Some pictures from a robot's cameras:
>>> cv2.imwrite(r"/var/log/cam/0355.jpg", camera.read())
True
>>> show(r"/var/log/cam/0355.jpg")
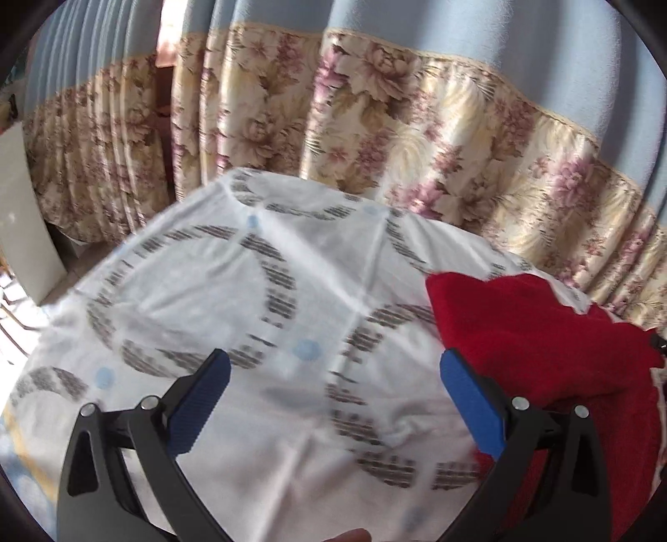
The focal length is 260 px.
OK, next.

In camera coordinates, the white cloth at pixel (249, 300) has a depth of 7.0 inches.
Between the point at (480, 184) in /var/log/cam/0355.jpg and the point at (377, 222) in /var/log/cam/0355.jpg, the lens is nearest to the point at (377, 222) in /var/log/cam/0355.jpg.
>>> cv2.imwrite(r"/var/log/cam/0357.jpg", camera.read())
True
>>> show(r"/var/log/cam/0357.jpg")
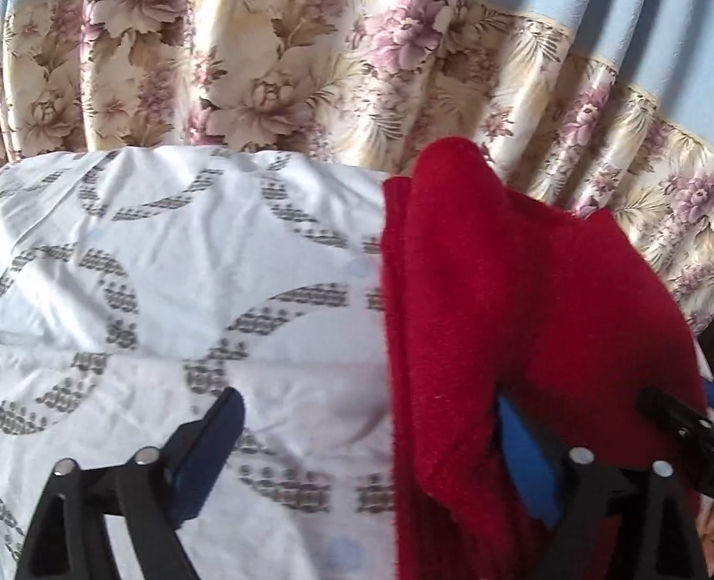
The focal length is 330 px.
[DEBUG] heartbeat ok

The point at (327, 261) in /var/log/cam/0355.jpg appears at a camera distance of 8.5 inches.
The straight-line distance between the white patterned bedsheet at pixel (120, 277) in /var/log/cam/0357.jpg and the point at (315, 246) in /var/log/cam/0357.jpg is 5.3 inches.
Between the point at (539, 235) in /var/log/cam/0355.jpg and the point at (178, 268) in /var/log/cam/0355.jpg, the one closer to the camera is the point at (178, 268) in /var/log/cam/0355.jpg.
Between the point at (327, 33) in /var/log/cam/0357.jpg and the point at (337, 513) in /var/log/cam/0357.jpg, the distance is 20.8 inches.
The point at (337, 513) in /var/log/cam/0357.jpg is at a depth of 4.6 inches.
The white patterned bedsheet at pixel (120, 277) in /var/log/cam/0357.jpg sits 6.7 inches from the camera.
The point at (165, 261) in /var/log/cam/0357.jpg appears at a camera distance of 7.3 inches.
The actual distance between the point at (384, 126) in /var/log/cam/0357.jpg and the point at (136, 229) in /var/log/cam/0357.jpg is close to 12.8 inches.
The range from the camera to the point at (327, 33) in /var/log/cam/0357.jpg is 14.4 inches.
